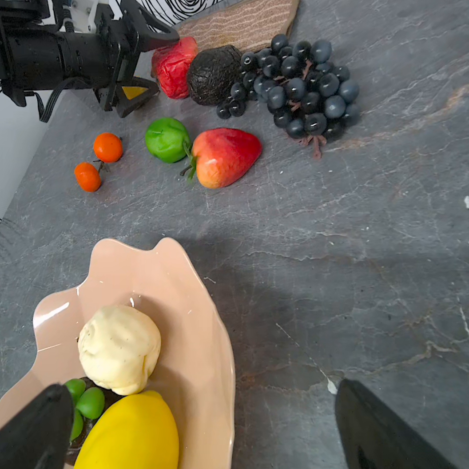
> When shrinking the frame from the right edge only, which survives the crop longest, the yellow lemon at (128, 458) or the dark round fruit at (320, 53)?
the yellow lemon
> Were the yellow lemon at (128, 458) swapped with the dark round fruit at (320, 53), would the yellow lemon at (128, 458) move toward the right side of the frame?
yes
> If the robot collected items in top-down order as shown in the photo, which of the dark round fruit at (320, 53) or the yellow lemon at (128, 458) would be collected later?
the yellow lemon
